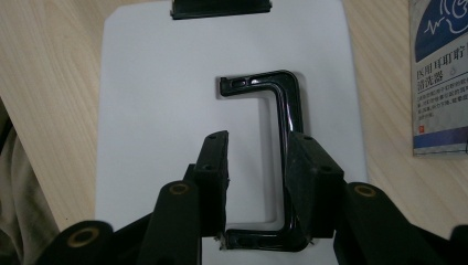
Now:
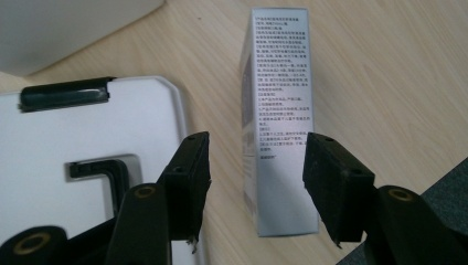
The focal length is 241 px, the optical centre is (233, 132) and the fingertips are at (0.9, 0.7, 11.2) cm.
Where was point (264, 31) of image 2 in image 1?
out of view
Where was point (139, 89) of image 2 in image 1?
[306, 0]
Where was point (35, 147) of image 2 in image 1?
[185, 57]
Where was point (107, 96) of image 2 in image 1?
[269, 6]
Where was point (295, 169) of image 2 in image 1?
out of view
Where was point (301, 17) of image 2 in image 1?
out of view
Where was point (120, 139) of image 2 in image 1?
[282, 53]
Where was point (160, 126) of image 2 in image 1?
[330, 40]
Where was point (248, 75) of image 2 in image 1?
out of view
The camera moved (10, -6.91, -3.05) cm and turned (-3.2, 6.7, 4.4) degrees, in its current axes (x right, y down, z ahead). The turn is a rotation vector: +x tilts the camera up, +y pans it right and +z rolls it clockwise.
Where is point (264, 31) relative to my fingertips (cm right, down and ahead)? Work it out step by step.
Same point in image 1: out of view, so can't triangulate
Estimated depth ≈ 14.3 cm
Right of the camera = (x − centre x) × depth ÷ focal length = (264 − 233) × 14.3 ÷ 241 = 1.8 cm
Down from the camera = (y − centre y) × depth ÷ focal length = (31 − 132) × 14.3 ÷ 241 = -6.0 cm
Offset = (right, down, depth) − fingertips = (1.8, -6.0, 14.3) − (0.9, 0.7, 11.2) = (0.9, -6.7, 3.1) cm
Would closing now pinch that exact spot? no
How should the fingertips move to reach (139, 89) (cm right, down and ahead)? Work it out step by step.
Same point in image 1: (306, 0)
Lens distortion: small
With the camera's turn undone = (306, 0) rotated by (3.2, -6.7, -4.4) degrees = (267, -19)
Disparity in x = 267 − 139 = 128 px
Pixels from centre = 267 − 233 = 34 px
Depth = (focal length × move right − pixels from centre × move ahead) ÷ disparity = (241 × 10 − 34 × (-3.05)) ÷ 128 = (2410 − (-103.7)) ÷ 128 = 2513.7 ÷ 128 = 19.6 cm
Right of the camera = (x − centre x) × depth ÷ focal length = (139 − 233) × 19.6 ÷ 241 = -7.6 cm
Down from the camera = (y − centre y) × depth ÷ focal length = (89 − 132) × 19.6 ÷ 241 = -3.5 cm
Offset = (right, down, depth) − fingertips = (-7.6, -3.5, 19.6) − (0.9, 0.7, 11.2) = (-8.5, -4.2, 8.4) cm
Would closing now pinch that exact spot? no
